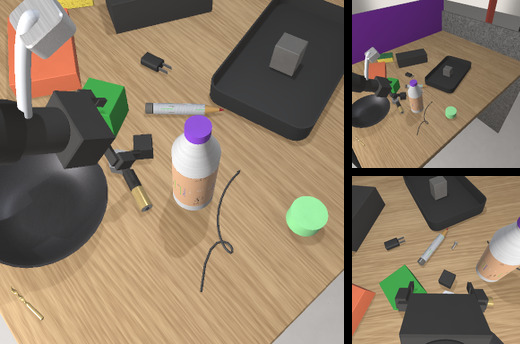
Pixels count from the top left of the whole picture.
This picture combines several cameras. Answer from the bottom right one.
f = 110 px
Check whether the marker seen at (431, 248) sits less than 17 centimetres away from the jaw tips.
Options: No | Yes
Yes
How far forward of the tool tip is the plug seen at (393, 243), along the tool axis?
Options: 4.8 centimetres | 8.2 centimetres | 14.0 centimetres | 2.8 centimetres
14.0 centimetres
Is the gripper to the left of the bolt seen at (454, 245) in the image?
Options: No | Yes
Yes
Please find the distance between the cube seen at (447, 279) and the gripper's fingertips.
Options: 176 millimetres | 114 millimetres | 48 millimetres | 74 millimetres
48 millimetres
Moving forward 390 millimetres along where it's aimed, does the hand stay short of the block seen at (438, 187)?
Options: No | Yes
No
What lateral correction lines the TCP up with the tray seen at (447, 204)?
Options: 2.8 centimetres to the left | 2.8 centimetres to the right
2.8 centimetres to the right
